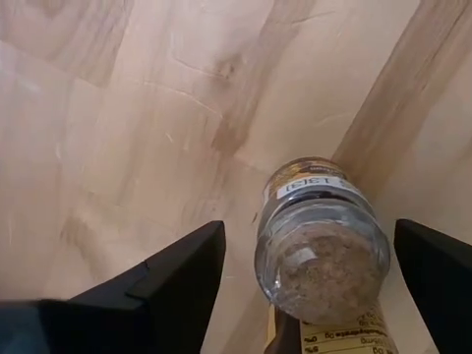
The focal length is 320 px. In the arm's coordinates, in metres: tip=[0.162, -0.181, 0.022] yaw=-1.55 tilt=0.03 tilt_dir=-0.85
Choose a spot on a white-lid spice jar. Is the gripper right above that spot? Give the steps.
White-lid spice jar: pixel (323, 249)
Going straight down, the gripper lands at: (305, 235)
Gap right in the image ~ 0.001 m
Gap up in the image ~ 0.008 m, after correcting for the viewing angle (in raw pixels, the point is below the landing spot)
Image right, in the arm's axes = (cos(yaw), sin(yaw)) = (cos(-1.55), sin(-1.55)) = (0.021, -1.000)
Image up, in the arm's axes = (-sin(yaw), cos(yaw)) = (1.000, 0.021)
Move = gap right * image right + gap up * image up = 0.001 * (0.021, -1.000) + 0.008 * (1.000, 0.021) = (0.008, -0.001) m
New position = tip + move = (0.162, -0.181) + (0.008, -0.001) = (0.170, -0.182) m
Distance to move = sqrt(0.008**2 + (-0.001)**2) = 0.008 m
Lined up (within 0.02 m)? 0.008 < 0.02, so yes
